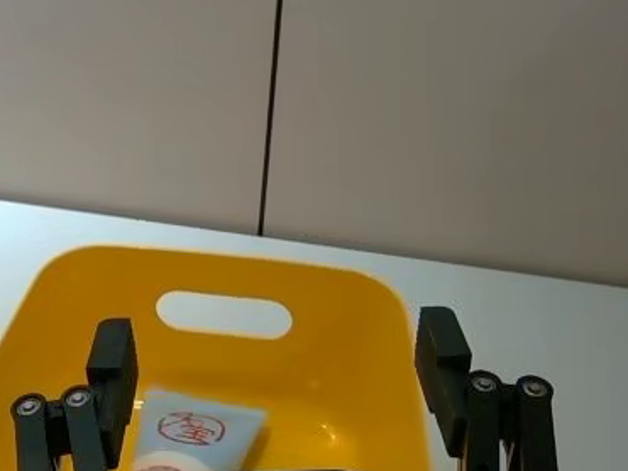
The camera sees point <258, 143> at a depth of 0.52m.
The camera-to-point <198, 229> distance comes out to 0.57m.
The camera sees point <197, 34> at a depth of 0.46m.
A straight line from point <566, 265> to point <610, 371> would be 0.10m long.
